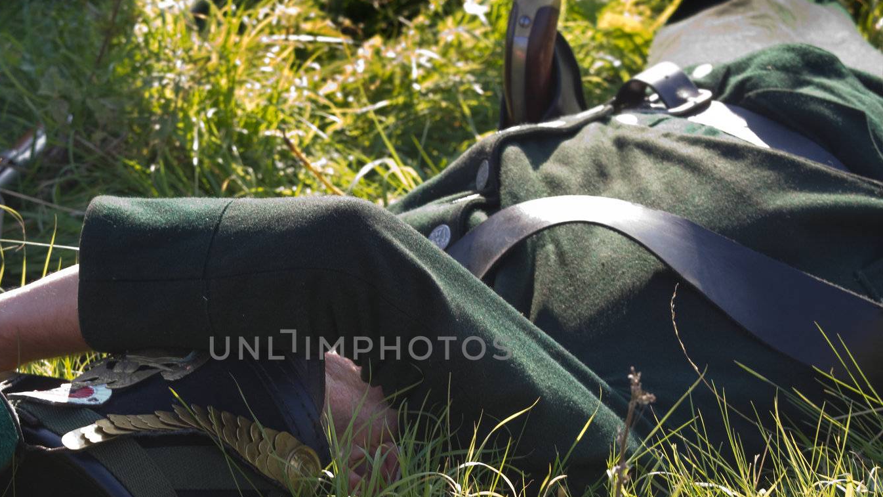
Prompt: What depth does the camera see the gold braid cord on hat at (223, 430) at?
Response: 101.4cm

